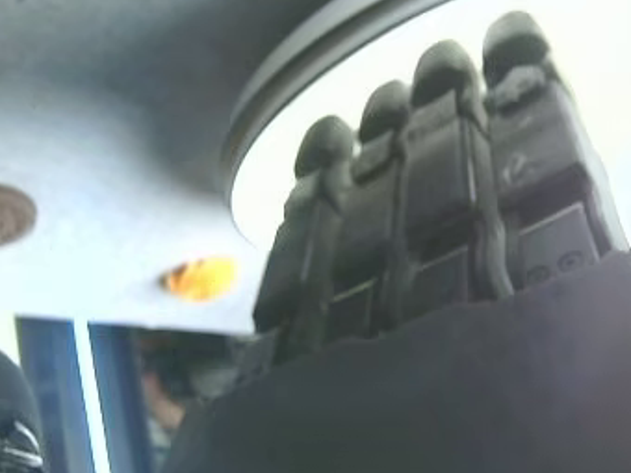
Length of the straight line joining the spot at (0, 89) and the spot at (88, 180) (inches)?
2.5 in

Ranking the spot at (88, 180) and the spot at (103, 303) by distance from the camera, which comes out farther?
the spot at (103, 303)

Estimate the distance between the camera and the spot at (134, 238). Measure in inches.
12.2 in

Along the viewing direction, how far away is the spot at (0, 89) (inches)?
7.5 in

Checking: how far is the spot at (227, 318) from my camera right now (inches)?
18.9 in

